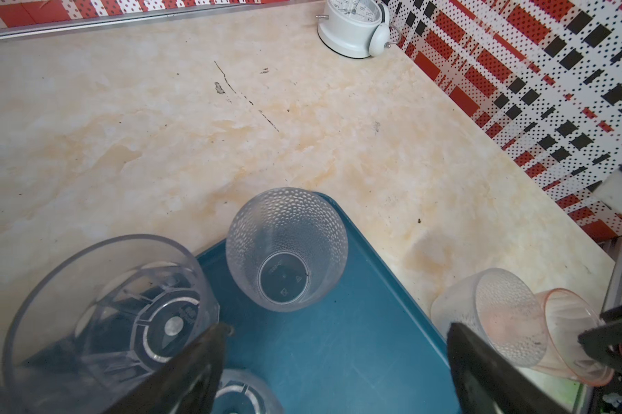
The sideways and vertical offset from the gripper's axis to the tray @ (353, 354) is 2 cm to the right and 13 cm down.
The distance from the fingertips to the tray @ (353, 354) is 16 cm.
